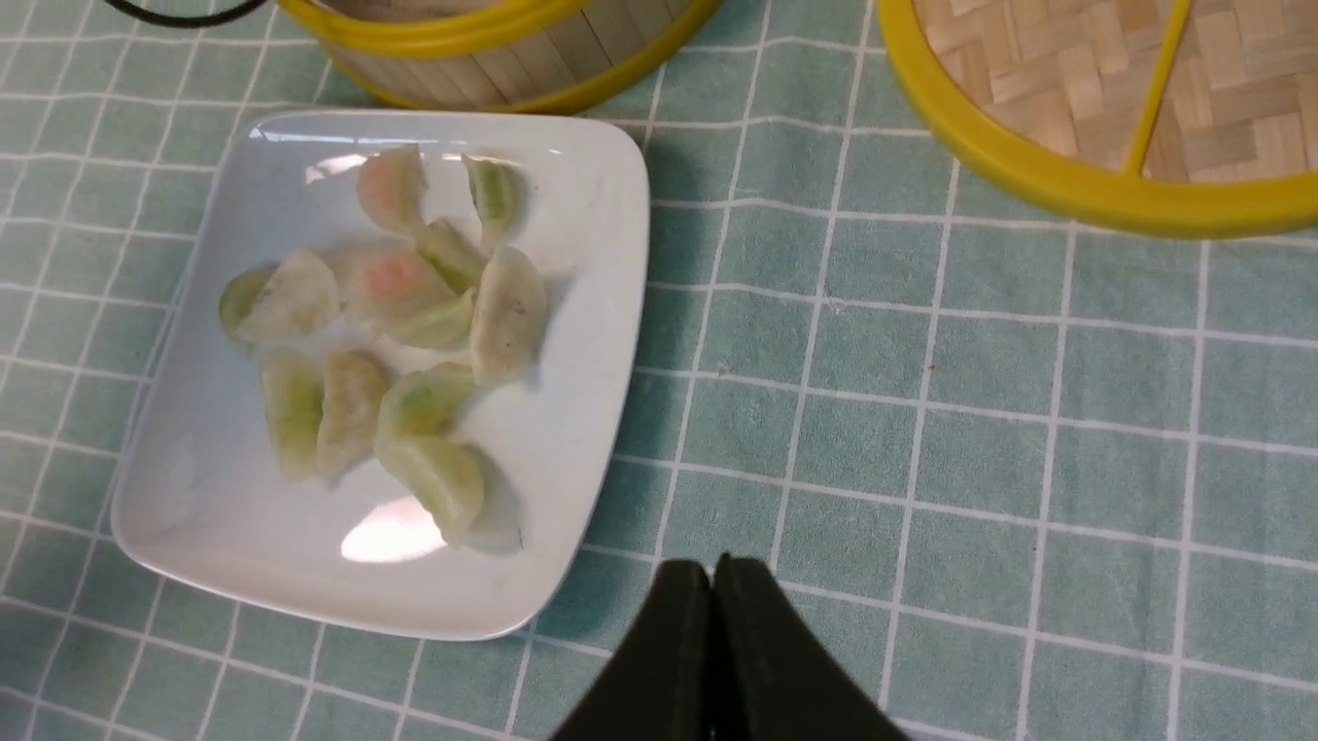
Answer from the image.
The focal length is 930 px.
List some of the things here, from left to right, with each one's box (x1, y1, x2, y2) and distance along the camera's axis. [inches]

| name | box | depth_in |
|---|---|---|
| white square plate | [111, 111, 649, 640] | 17.7 |
| dumpling | [218, 266, 276, 356] | 18.2 |
| dumpling | [235, 250, 341, 344] | 17.9 |
| dumpling | [259, 349, 324, 484] | 17.0 |
| yellow bamboo steamer basket | [279, 0, 720, 114] | 16.5 |
| dumpling | [316, 349, 389, 477] | 16.9 |
| dumpling | [321, 233, 412, 302] | 18.1 |
| dumpling | [346, 248, 454, 330] | 16.5 |
| dumpling | [357, 144, 427, 234] | 18.1 |
| dumpling | [376, 436, 485, 548] | 15.6 |
| dumpling | [377, 362, 477, 448] | 16.5 |
| dumpling | [378, 288, 476, 350] | 16.7 |
| dumpling | [416, 219, 487, 293] | 17.2 |
| dumpling | [462, 155, 518, 253] | 17.5 |
| dumpling | [470, 245, 548, 386] | 16.3 |
| yellow bamboo steamer basket | [877, 0, 1318, 238] | 13.8 |

